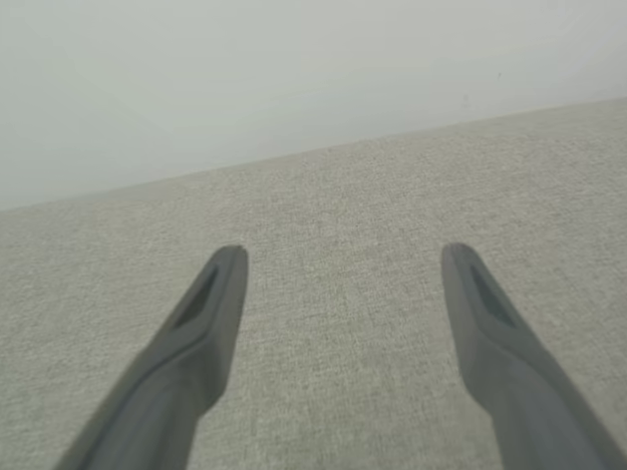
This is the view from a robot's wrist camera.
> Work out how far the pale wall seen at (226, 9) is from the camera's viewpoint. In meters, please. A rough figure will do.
Depth: 0.47 meters.
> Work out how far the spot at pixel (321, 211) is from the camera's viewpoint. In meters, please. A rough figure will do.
Depth: 0.27 meters.
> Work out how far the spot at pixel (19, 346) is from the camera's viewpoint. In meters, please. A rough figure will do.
Depth: 0.23 meters.
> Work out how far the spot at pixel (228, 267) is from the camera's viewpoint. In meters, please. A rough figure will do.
Depth: 0.10 meters.
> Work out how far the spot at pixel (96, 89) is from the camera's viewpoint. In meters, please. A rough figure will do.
Depth: 0.51 meters.
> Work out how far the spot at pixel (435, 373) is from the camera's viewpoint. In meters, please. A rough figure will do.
Depth: 0.17 meters.
